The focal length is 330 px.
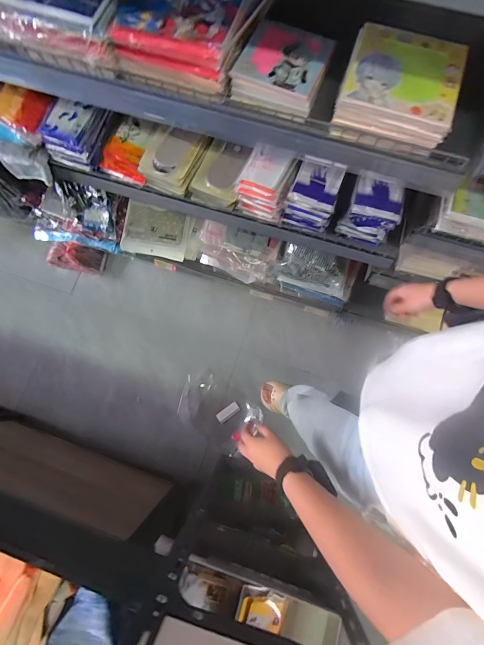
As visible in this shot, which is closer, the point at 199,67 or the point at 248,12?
the point at 199,67

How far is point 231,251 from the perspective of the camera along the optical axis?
1093 millimetres

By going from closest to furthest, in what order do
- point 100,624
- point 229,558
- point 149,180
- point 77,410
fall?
1. point 100,624
2. point 229,558
3. point 149,180
4. point 77,410

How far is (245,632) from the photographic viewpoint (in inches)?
15.49

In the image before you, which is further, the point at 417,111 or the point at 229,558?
the point at 229,558

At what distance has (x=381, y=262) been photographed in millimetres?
800

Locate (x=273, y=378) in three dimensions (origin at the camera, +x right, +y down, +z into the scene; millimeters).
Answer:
(133, 237, 1380)

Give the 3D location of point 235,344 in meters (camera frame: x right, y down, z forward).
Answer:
(-0.026, 0.095, 1.396)

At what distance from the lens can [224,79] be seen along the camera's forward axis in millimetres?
546

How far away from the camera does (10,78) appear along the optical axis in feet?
2.061

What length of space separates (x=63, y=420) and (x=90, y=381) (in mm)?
172

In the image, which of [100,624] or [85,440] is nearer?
[100,624]

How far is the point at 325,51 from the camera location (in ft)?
1.870

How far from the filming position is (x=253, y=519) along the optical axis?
828 millimetres

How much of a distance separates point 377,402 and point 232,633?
324 millimetres

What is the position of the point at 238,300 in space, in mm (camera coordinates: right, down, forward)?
(-16, -93, 1399)

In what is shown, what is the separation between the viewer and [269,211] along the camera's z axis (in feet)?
2.531

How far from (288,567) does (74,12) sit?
40.03 inches

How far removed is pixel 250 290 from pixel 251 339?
24.8 centimetres

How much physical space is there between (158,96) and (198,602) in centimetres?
89.5

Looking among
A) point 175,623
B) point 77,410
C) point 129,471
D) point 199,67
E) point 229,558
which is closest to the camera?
point 175,623

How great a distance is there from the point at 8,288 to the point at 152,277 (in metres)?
0.620

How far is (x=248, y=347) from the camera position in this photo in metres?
1.397
